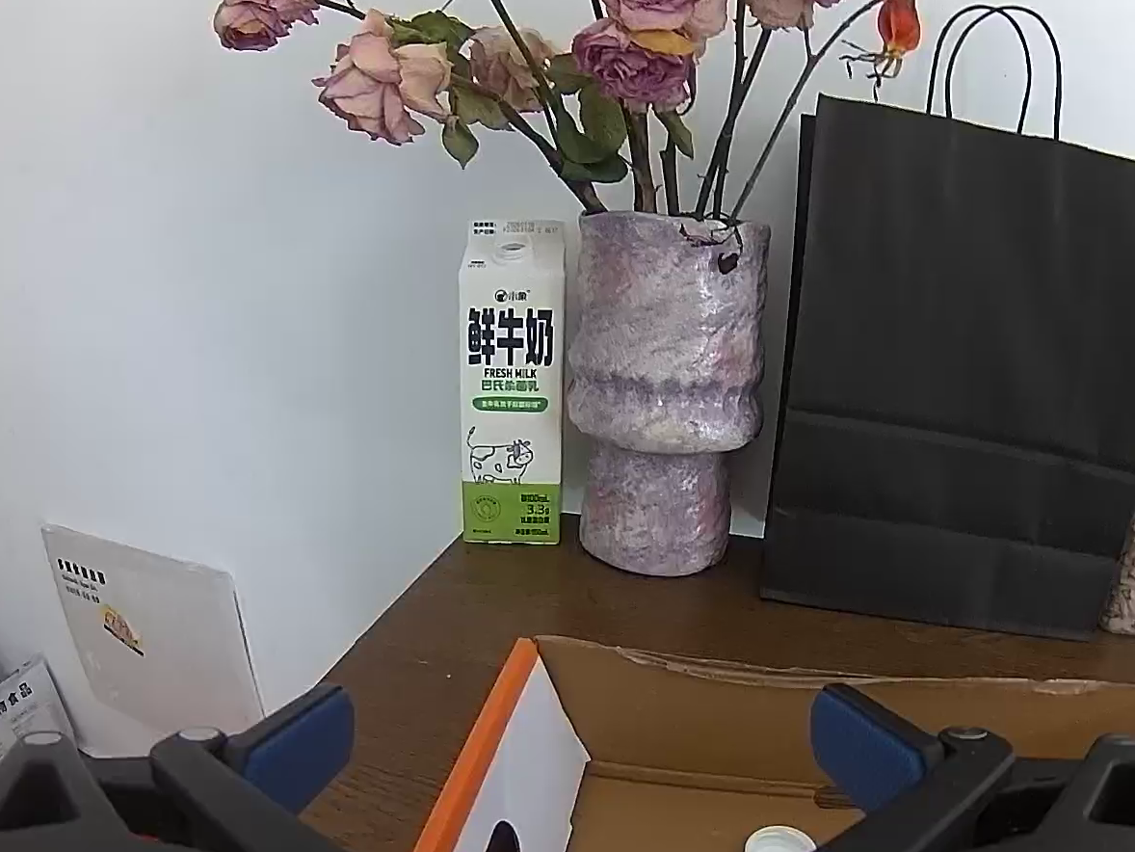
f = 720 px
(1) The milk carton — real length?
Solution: 9.2 in.
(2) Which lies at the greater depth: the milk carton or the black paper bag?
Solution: The milk carton.
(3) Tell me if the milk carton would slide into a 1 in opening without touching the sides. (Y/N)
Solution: N.
